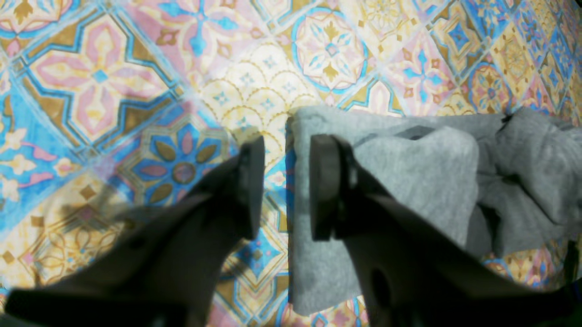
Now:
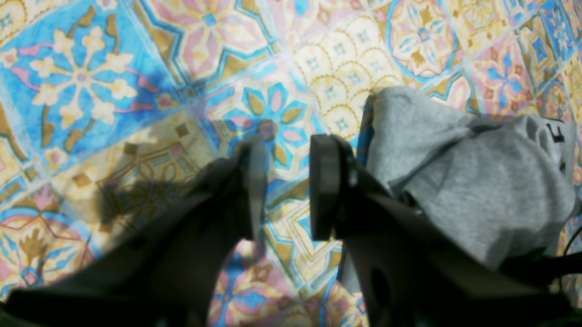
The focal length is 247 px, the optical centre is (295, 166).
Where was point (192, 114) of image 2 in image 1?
[96, 174]
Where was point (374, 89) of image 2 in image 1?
[290, 110]
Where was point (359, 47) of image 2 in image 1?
[267, 73]
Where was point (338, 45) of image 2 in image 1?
[244, 75]
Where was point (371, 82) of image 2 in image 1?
[285, 105]
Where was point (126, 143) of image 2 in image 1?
[32, 217]
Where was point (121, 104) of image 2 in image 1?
[22, 179]
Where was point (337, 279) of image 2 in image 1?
[288, 302]
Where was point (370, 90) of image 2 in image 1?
[286, 112]
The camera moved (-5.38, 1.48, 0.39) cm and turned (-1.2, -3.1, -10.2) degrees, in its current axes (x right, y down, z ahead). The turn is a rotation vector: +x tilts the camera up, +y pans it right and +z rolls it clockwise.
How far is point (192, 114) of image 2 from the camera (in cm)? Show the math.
Same point in image 1: (96, 174)
Lens distortion: small
With the camera's turn undone = (96, 174) rotated by (1.2, 3.1, 10.2) degrees = (119, 136)
Parallax in x = 119 - 192 = -73 px
Pixels from centre = 119 - 295 = -176 px
Depth = (focal length × move right - pixels from centre × move ahead) / parallax = (247 × (-5.38) - (-176) × 0.39) / (-73) = (-1328.86 - (-68.64)) / (-73) = -1260.22 / (-73) = 17.3 cm
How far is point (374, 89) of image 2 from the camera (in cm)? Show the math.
Same point in image 1: (290, 110)
Lens distortion: small
With the camera's turn undone = (290, 110) rotated by (1.2, 3.1, 10.2) degrees = (314, 106)
Parallax in x = 314 - 374 = -60 px
Pixels from centre = 314 - 295 = 19 px
Depth = (focal length × move right - pixels from centre × move ahead) / parallax = (247 × (-5.38) - 19 × 0.39) / (-60) = (-1328.86 - 7.41) / (-60) = -1336.27 / (-60) = 22.3 cm
